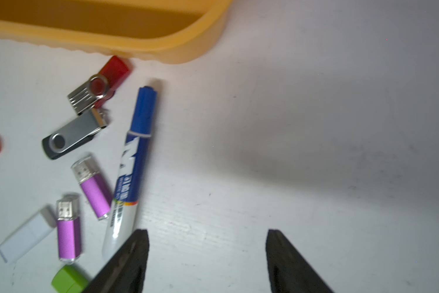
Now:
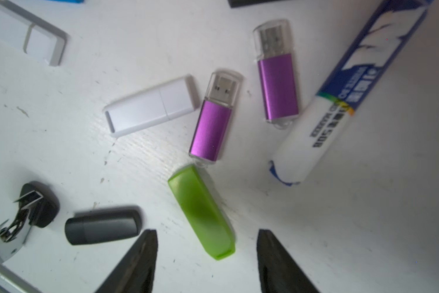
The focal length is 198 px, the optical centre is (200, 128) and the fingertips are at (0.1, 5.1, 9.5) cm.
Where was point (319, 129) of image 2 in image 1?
[114, 220]
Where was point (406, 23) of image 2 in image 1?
[133, 147]
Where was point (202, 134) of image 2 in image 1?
[63, 242]
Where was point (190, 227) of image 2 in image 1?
out of view
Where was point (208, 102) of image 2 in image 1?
[59, 221]
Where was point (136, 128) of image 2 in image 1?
[21, 254]
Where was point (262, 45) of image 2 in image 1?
[77, 175]
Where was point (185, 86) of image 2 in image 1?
[41, 216]
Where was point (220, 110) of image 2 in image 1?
[69, 222]
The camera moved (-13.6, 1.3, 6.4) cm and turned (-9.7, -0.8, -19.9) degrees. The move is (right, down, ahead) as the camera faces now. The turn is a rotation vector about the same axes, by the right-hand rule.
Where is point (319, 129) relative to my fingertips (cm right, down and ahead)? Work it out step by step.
Same point in image 1: (114, 220)
Lens distortion: small
With the camera's turn undone = (114, 220) rotated by (9.7, 0.8, 19.9) degrees = (102, 150)
Disparity in x = 102 - 319 = -217 px
Pixels from centre = 102 - 200 = -98 px
Depth = (focal length * move right - pixels from centre * move ahead) / disparity = (198 * (-13.6) - (-98) * 6.4) / (-217) = (-2692.8 - (-627.2)) / (-217) = -2065.6 / (-217) = 9.5 cm
Right of the camera = (x - centre x) * depth / focal length = (319 - 200) * 9.5 / 198 = 5.7 cm
Down from the camera = (y - centre y) * depth / focal length = (129 - 128) * 9.5 / 198 = 0.0 cm
From the fingertips = (right, down, depth) - fingertips = (5.7, 0.0, 9.5) - (0.1, 5.1, 9.5) = (5.6, -5.1, 0.0) cm
Would the fingertips close on that exact spot? no
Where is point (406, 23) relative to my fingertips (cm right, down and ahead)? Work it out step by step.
Same point in image 1: (133, 147)
Lens distortion: small
With the camera's turn undone = (133, 147) rotated by (9.7, 0.8, 19.9) degrees = (139, 90)
Disparity in x = 139 - 406 = -267 px
Pixels from centre = 139 - 200 = -61 px
Depth = (focal length * move right - pixels from centre * move ahead) / disparity = (198 * (-13.6) - (-61) * 6.4) / (-267) = (-2692.8 - (-390.4)) / (-267) = -2302.4 / (-267) = 8.6 cm
Right of the camera ~ 9.0 cm
Down from the camera ~ -4.3 cm
From the fingertips = (right, down, depth) - fingertips = (9.0, -4.3, 8.6) - (0.1, 5.1, 9.5) = (8.9, -9.4, -0.9) cm
Would the fingertips close on that exact spot? no
